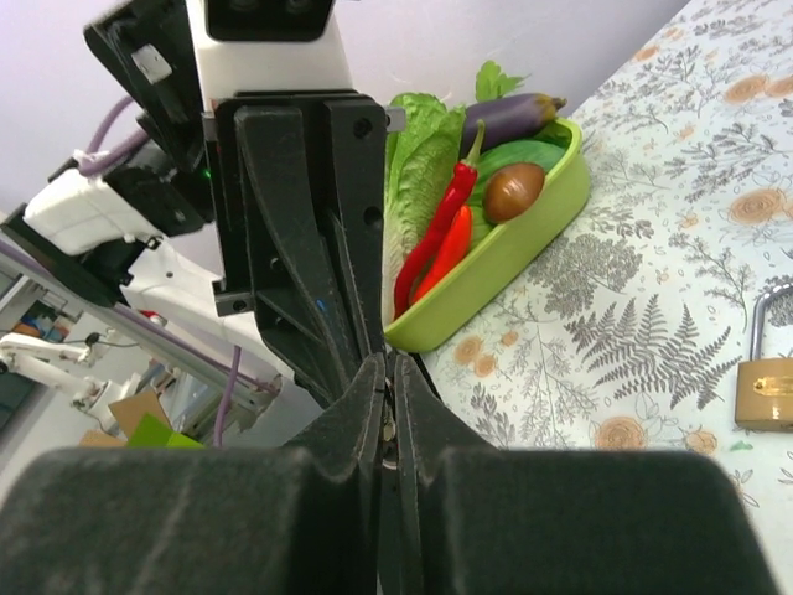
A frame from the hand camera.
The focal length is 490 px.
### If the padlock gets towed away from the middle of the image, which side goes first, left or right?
right

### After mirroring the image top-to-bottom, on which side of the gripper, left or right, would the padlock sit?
right

